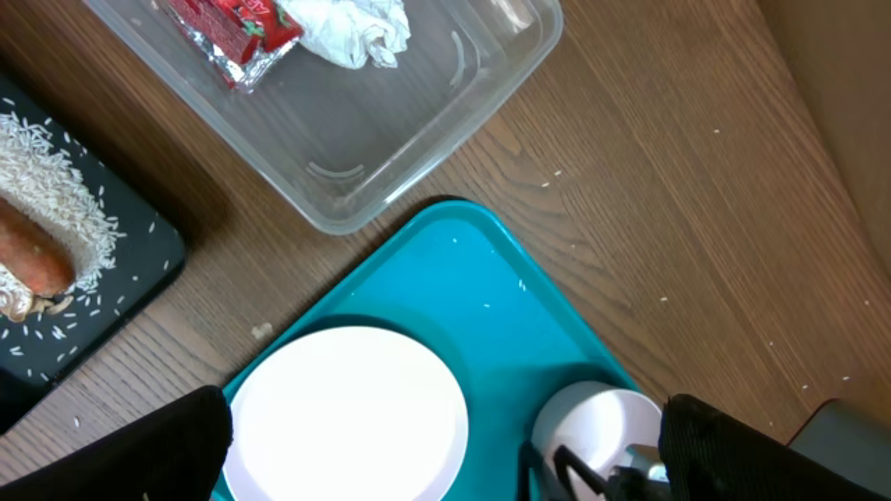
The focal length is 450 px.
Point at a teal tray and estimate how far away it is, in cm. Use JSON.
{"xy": [450, 285], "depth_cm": 36.5}
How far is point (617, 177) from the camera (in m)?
0.390
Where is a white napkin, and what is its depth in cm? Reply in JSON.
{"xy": [357, 28], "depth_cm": 27.8}
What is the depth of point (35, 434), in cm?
31.2
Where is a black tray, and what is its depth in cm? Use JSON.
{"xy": [149, 251], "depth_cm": 29.8}
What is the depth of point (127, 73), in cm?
29.2
